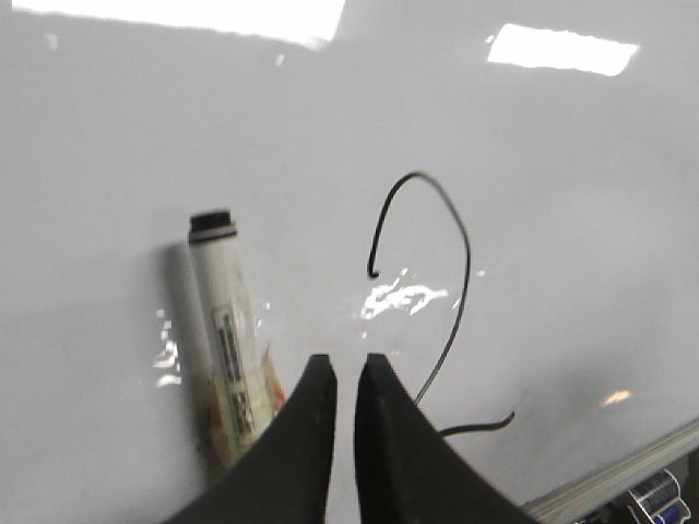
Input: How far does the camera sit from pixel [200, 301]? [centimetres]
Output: approximately 17.0 cm
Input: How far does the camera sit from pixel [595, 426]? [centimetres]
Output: approximately 31.4 cm
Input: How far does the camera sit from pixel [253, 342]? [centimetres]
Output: approximately 17.9 cm
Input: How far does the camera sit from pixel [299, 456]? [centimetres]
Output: approximately 7.5 cm
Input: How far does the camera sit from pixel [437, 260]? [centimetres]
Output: approximately 24.5 cm
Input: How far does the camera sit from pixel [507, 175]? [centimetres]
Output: approximately 27.4 cm
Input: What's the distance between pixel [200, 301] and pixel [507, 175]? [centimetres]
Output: approximately 17.3 cm
